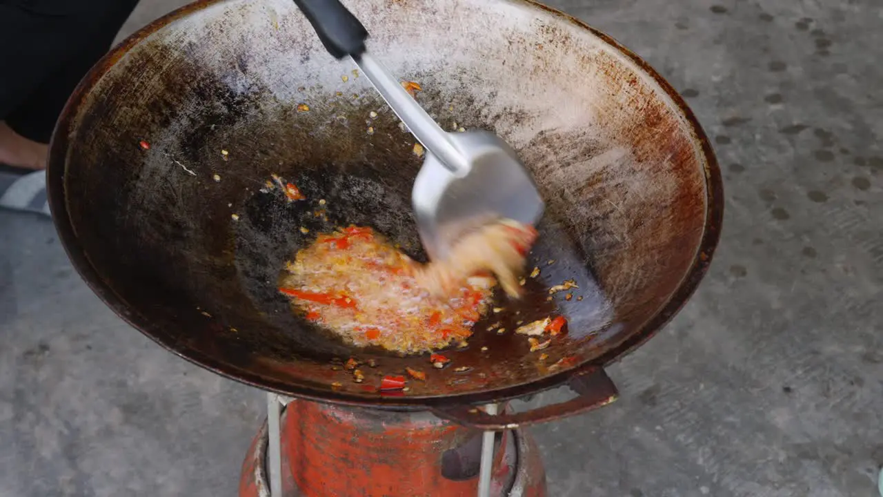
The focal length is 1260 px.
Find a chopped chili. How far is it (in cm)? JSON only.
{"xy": [320, 298], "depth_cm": 107.1}
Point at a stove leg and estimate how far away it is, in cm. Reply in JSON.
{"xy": [274, 444], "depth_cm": 112.3}
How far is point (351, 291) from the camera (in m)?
1.094
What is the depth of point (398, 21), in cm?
115.7
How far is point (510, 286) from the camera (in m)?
1.084
